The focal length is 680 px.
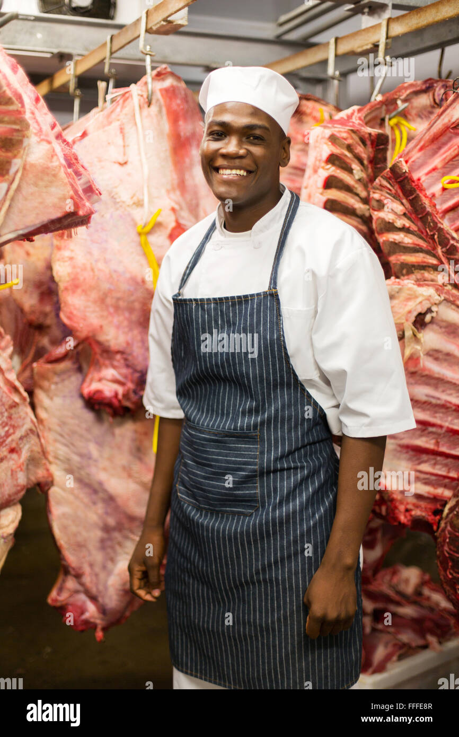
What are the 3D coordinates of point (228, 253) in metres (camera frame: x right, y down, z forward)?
(0.00, -0.26, 1.53)

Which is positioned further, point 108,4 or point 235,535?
point 108,4

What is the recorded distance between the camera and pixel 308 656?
1.39 m

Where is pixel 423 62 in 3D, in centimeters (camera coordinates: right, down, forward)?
(67, -105, 233)

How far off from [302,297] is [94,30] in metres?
1.26

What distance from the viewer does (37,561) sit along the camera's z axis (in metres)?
3.01

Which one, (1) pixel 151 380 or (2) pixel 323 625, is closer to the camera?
(2) pixel 323 625

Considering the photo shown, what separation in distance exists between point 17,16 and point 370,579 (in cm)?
192

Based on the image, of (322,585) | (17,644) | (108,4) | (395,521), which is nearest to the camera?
(322,585)

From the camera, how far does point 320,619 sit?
134cm

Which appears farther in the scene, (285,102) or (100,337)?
(100,337)

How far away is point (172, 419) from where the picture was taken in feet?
5.66

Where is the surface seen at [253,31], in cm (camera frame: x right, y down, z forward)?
(8, -117, 236)

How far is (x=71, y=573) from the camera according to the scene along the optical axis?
187cm

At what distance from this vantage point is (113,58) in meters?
2.12

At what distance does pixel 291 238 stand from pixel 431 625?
1.34m

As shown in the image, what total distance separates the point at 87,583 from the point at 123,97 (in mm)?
1360

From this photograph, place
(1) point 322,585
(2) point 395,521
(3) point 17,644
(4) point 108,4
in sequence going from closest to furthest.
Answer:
(1) point 322,585, (2) point 395,521, (4) point 108,4, (3) point 17,644

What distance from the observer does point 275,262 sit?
1423mm

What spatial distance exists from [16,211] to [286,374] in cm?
69

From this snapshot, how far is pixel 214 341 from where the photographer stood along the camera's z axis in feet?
4.85

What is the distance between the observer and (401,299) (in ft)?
5.60

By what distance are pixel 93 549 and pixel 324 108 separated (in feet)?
4.87
